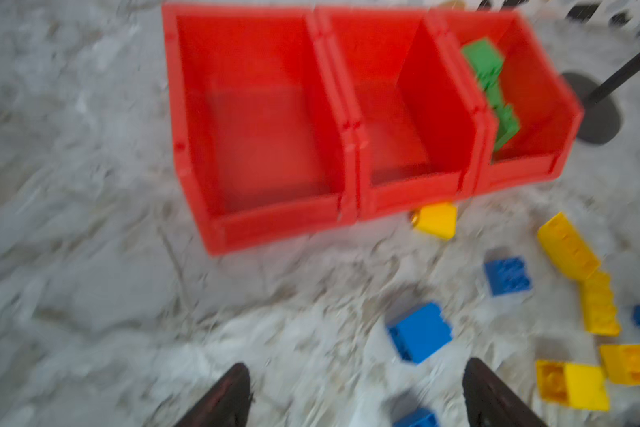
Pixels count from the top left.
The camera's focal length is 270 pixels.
Suppose a robot drags the small yellow brick located at [435, 218] a little to the left. Relative to the image, is that away from the centre or toward the centre?
A: away from the centre
B: toward the centre
B
Which half of the photo should I crop off to keep the small yellow brick located at [435, 218], left or right?
A: left
B: right
A
